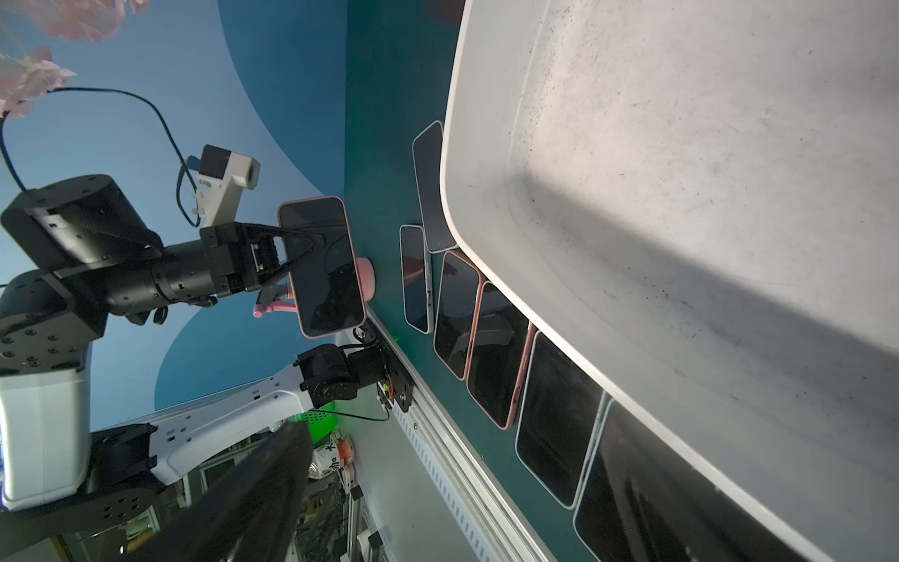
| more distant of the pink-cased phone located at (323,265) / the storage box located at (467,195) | pink-cased phone |
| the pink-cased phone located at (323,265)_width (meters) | 0.068 |
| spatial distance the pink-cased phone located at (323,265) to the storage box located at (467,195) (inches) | 7.1 |
